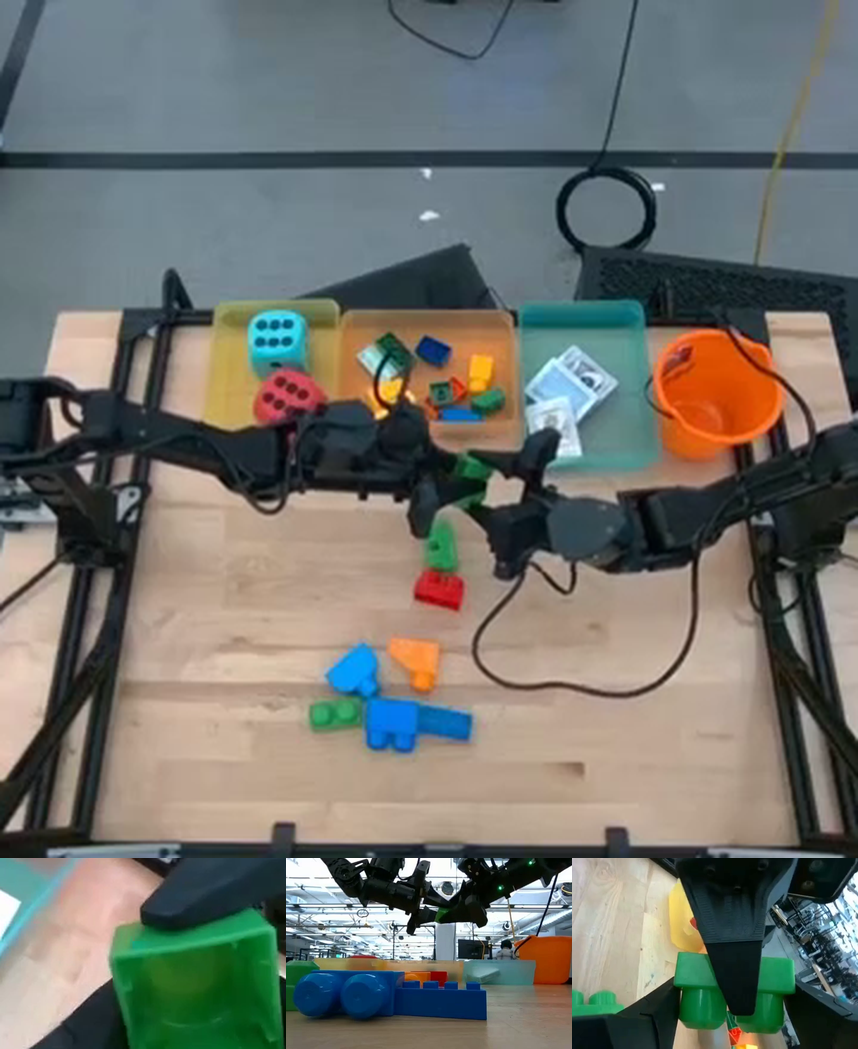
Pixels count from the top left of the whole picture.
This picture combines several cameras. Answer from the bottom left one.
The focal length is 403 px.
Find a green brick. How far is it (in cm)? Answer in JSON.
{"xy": [196, 1003], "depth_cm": 8.5}
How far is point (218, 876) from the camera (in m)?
0.086
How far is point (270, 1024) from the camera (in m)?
0.081
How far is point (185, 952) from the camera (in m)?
0.079
